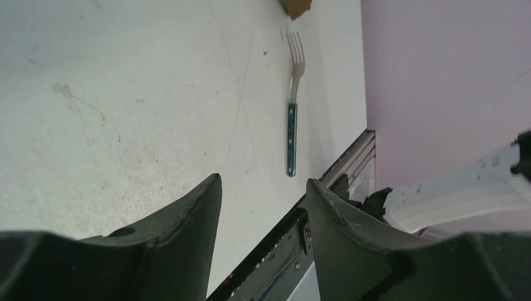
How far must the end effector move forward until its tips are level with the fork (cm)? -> around 30.6 cm
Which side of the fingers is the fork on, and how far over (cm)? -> 4.3 cm right
